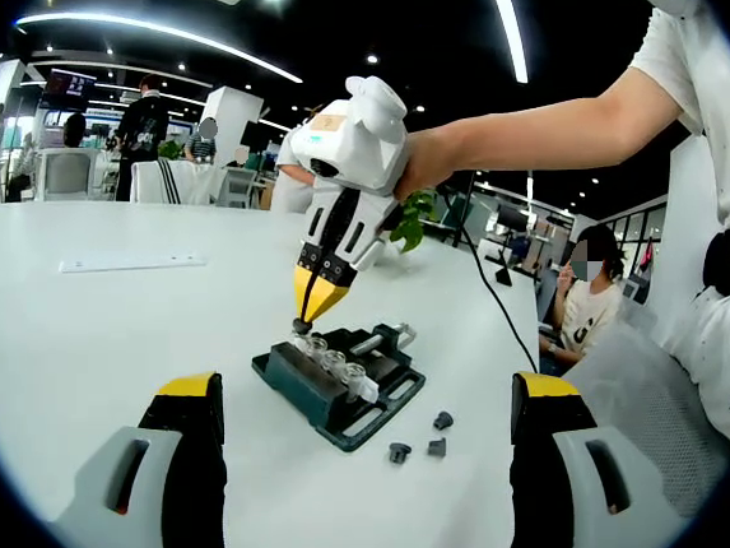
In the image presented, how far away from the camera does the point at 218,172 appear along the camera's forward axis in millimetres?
1013

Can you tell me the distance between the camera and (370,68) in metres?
3.12

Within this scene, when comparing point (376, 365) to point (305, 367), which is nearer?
point (305, 367)

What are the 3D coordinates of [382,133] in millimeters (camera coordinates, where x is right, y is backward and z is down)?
(12, -158, -91)

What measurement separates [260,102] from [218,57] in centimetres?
161.7

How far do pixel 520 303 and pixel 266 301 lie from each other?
78.9 centimetres

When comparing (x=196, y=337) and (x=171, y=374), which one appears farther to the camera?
(x=196, y=337)

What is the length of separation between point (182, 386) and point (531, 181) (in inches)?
256.16

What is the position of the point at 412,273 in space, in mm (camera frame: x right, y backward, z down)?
(144, -810, -2)

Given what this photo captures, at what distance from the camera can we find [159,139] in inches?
59.74

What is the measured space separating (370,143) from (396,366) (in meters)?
0.22

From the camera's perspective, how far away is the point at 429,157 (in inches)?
8.16

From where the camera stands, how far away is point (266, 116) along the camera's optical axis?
203.18 inches

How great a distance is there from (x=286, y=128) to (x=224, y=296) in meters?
6.33

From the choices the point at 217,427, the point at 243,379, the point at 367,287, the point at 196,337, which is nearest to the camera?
the point at 217,427

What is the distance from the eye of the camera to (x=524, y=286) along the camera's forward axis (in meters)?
1.13

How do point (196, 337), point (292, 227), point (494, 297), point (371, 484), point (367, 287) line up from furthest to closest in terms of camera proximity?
1. point (292, 227)
2. point (494, 297)
3. point (367, 287)
4. point (196, 337)
5. point (371, 484)

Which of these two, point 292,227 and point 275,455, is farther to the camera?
point 292,227

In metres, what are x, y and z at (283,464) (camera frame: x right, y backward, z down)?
(-0.058, -0.153, 0.140)

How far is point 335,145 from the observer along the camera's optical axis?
156mm

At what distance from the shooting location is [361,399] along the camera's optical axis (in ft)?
0.72

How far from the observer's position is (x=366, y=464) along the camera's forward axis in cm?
17.3

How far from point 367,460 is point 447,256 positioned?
4.004 ft
